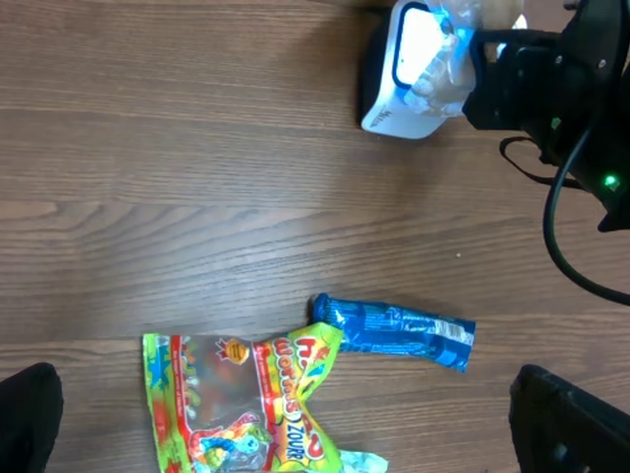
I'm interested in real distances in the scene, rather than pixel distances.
The point at (318,280) to the point at (41,358), how far?
Answer: 10.4 inches.
The point at (66,96) and the point at (450,158): distance?
Answer: 16.9 inches.
Farther one, the point at (450,158) or the point at (41,358)?
Answer: The point at (450,158).
Is the point at (38,382) more in the foreground than the point at (601,146)?
Answer: Yes.
